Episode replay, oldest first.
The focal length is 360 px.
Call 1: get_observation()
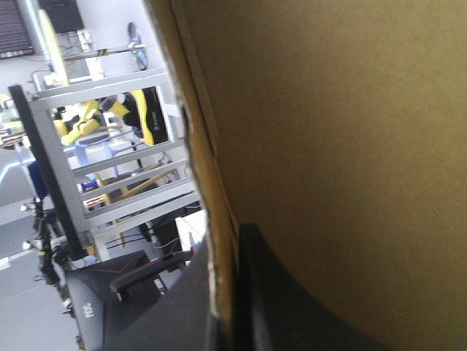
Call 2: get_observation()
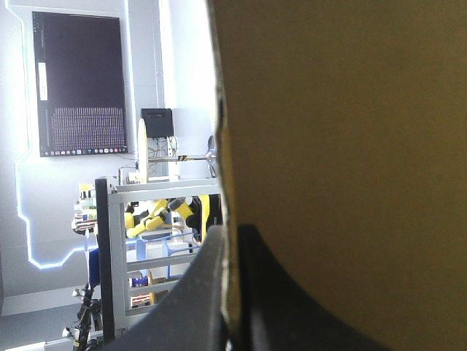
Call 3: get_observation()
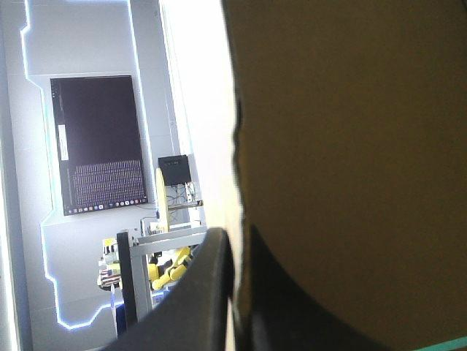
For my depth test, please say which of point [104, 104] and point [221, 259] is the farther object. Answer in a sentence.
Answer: That would be point [104, 104].
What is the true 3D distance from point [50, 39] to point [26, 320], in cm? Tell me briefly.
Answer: Just about 273.8cm.
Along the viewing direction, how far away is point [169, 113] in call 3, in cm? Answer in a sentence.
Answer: Point [169, 113] in call 3 sits about 395.0cm away.
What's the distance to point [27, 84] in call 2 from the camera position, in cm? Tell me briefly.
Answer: Maybe 352.7cm.
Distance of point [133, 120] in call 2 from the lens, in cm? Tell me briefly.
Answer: Estimated at 383.2cm.
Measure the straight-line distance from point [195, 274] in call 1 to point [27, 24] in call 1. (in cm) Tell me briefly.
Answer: Estimated: 388.9cm.
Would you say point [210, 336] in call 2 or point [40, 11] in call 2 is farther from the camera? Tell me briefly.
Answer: Probably point [40, 11] in call 2.
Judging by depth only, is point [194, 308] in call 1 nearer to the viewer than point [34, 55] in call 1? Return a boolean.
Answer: True
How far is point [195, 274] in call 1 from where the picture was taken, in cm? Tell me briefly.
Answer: Estimated at 8.6cm.
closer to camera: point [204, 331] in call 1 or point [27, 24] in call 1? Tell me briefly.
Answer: Point [204, 331] in call 1, it seems.
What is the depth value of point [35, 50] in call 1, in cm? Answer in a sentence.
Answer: Point [35, 50] in call 1 sits about 335.5cm away.
